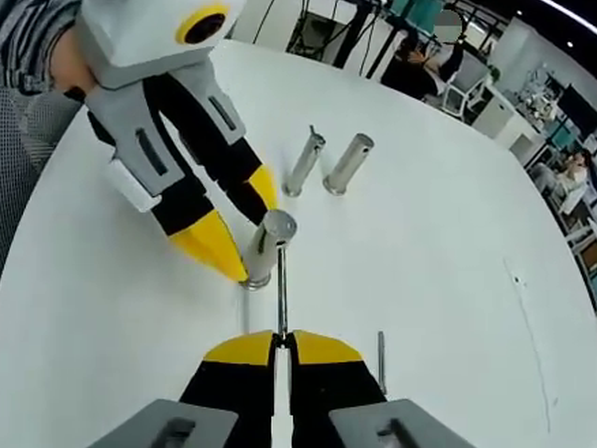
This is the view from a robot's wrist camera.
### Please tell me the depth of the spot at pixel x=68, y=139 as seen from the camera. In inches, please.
7.8 in

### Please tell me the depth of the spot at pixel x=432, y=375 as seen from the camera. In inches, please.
8.1 in

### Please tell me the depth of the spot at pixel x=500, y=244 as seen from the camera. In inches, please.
15.1 in

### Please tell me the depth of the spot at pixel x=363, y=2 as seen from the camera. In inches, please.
18.7 in

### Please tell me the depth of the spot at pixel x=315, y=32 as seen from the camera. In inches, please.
79.1 in

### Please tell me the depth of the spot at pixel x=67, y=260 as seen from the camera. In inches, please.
5.8 in

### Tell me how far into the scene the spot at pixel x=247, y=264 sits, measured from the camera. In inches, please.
7.1 in

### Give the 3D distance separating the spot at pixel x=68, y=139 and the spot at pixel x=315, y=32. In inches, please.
94.0 in

